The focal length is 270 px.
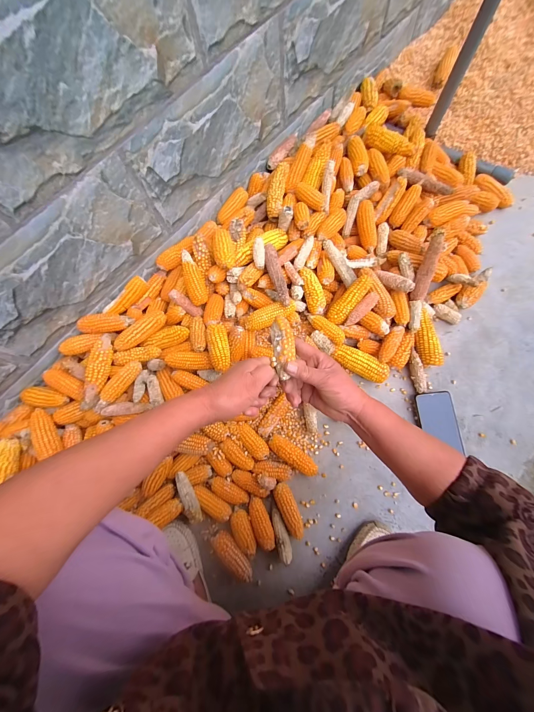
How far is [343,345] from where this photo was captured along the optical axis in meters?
0.604

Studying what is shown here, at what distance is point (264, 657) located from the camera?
181mm

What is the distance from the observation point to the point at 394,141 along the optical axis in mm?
668

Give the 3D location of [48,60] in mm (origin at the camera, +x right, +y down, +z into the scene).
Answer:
(-264, -357, 326)

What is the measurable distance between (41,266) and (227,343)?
344 mm

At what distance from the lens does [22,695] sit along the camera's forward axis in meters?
0.157

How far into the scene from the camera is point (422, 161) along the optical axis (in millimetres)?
679

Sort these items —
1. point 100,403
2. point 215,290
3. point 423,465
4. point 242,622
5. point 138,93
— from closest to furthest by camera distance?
point 242,622 → point 423,465 → point 138,93 → point 100,403 → point 215,290

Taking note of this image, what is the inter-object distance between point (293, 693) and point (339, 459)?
476 mm

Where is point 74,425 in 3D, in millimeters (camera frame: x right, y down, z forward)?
(-418, 151, 586)

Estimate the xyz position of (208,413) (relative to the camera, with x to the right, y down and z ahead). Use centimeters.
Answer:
(-6.4, 6.3, 29.6)

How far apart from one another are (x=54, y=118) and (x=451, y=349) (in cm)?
80.9

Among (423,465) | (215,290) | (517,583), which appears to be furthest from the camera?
(215,290)

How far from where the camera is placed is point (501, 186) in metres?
0.683

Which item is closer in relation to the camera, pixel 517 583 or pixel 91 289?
pixel 517 583

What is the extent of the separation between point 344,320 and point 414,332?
0.525 ft

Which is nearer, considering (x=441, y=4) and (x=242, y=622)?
(x=242, y=622)

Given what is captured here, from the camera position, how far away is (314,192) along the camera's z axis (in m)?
0.656

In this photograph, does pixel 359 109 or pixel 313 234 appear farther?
pixel 359 109

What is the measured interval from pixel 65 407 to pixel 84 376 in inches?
3.29

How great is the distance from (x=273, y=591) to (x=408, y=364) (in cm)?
54.7

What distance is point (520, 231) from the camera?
685mm

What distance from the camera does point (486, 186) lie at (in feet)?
2.281
